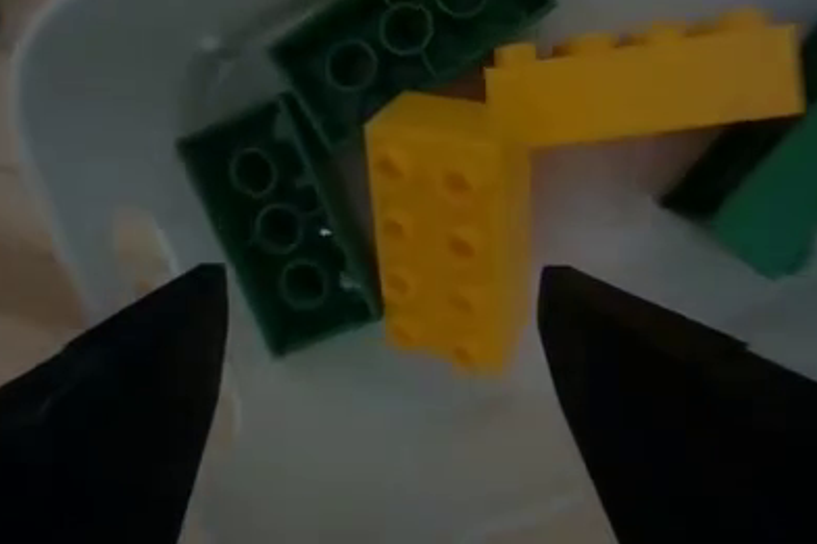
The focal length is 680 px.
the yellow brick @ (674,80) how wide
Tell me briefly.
The span of the yellow brick @ (674,80) from edge to edge is 2.3cm.
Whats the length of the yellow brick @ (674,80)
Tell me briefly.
Taking its longest dimension, the yellow brick @ (674,80) measures about 6.5cm.
